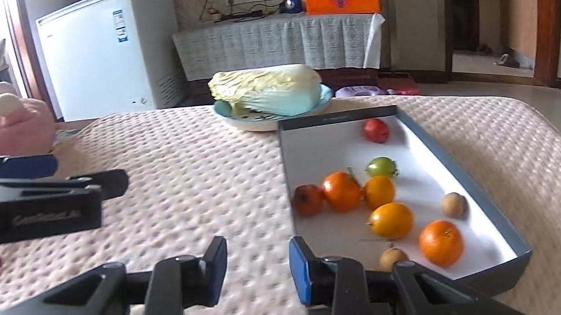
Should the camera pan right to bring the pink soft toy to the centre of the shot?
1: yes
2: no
2
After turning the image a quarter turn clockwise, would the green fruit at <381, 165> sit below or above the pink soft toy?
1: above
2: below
2
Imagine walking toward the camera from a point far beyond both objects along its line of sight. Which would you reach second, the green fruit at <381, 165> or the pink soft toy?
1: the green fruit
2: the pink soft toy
1
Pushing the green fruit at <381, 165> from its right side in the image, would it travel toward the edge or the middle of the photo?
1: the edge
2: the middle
2
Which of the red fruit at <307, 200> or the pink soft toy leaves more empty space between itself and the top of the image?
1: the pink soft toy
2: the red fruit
2
